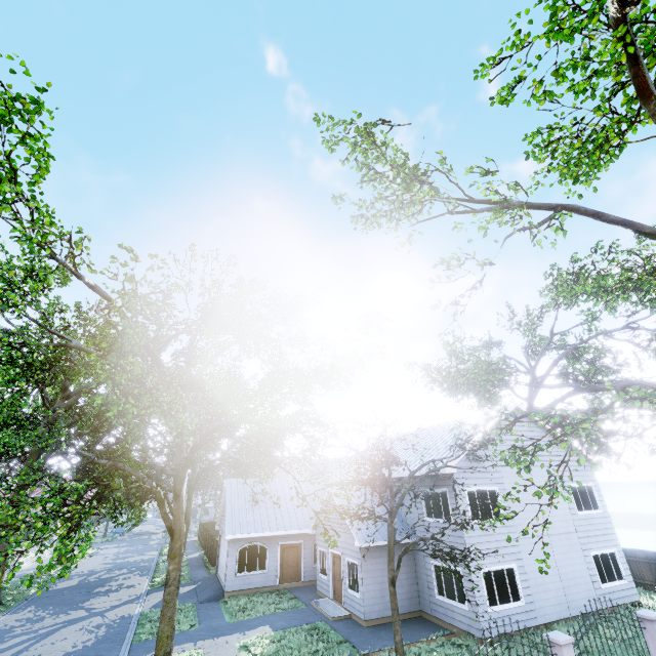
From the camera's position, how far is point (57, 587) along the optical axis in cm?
2375

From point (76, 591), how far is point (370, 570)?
21620 millimetres

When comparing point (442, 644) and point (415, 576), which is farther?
point (415, 576)

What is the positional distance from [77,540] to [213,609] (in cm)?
1288

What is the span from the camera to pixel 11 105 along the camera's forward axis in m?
5.87

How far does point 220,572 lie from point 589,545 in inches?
874

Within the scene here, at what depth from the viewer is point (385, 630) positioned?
14.0 meters

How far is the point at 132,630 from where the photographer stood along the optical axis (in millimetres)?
15516

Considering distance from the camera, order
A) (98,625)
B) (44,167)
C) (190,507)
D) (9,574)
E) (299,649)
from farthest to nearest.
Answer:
(190,507)
(98,625)
(299,649)
(9,574)
(44,167)

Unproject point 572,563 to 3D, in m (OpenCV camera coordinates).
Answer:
(11.40, 10.97, 15.30)

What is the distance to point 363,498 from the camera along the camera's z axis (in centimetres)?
1870

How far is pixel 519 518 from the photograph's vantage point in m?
15.2

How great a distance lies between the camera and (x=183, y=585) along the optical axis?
22.7 meters

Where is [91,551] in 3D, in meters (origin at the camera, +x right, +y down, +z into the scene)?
(-28.18, 26.72, 39.12)

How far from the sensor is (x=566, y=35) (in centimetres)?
696

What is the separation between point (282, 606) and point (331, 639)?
17.3 feet

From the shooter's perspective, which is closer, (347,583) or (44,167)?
(44,167)

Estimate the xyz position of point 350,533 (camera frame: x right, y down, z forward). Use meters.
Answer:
(1.13, 10.51, 16.78)

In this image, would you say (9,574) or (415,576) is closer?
(9,574)

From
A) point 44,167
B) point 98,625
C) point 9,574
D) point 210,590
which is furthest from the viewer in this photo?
point 210,590

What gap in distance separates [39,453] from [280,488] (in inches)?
680

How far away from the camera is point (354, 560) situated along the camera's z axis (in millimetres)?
15984

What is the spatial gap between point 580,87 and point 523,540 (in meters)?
17.0
